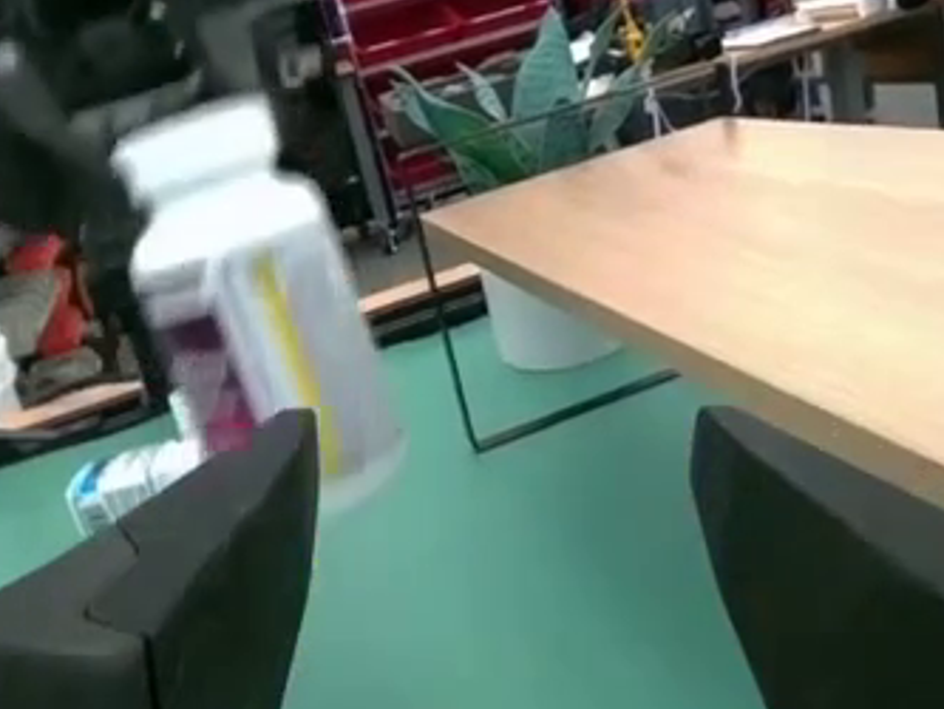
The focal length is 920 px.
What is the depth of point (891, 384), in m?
0.211
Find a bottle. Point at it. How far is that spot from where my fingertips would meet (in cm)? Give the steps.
Where the fingertips would meet: at (503, 441), depth ≈ 10.9 cm
Bottle: at (236, 268), depth ≈ 27.5 cm
Ahead = object depth - fingertip depth = 27.5 - 10.9 = 16.6 cm
Right of the fingertips ≈ -6.4 cm
Down from the fingertips ≈ -2.4 cm
Straight-line distance = sqrt(ahead^2 + right^2 + down^2) = sqrt(16.6^2 + (-6.4)^2 + (-2.4)^2) = 18.0 cm
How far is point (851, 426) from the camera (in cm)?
20.0
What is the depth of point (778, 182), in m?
0.380
